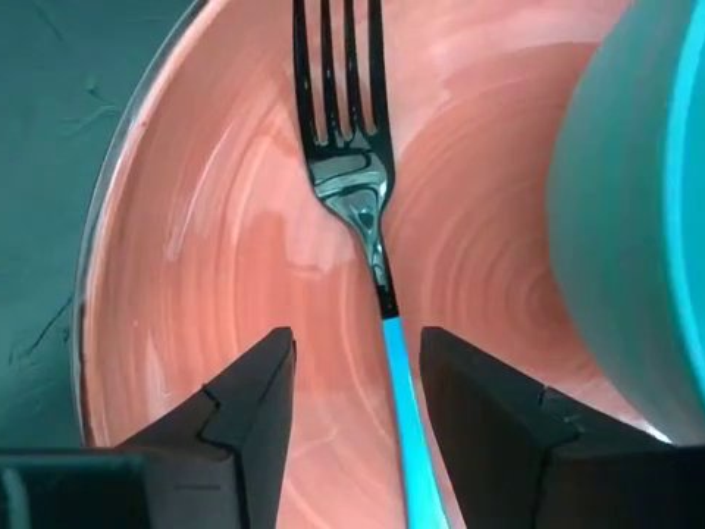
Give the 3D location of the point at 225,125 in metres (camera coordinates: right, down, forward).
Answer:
(-0.034, -0.036, 0.123)

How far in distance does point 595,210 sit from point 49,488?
10.3 centimetres

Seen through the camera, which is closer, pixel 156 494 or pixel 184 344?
pixel 156 494

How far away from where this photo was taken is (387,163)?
140 mm

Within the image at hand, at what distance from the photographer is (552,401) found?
0.070 meters

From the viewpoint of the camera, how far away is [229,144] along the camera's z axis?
125mm

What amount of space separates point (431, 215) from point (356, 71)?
0.156 ft

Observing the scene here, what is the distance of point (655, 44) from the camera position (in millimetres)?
85

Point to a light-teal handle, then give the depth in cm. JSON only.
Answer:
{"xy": [400, 397], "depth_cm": 14.1}

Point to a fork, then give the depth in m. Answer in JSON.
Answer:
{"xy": [351, 160], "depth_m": 0.137}

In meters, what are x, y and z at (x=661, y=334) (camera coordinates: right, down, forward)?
(0.055, 0.012, 0.088)

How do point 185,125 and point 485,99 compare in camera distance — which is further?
point 485,99

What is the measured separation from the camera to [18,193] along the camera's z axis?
0.417 feet

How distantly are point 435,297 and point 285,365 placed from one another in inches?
2.71

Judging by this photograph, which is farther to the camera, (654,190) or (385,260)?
(385,260)

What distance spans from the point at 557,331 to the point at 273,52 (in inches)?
4.65

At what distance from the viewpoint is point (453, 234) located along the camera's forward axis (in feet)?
0.491

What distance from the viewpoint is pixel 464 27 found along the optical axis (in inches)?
5.75

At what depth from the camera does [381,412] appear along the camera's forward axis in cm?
14.4
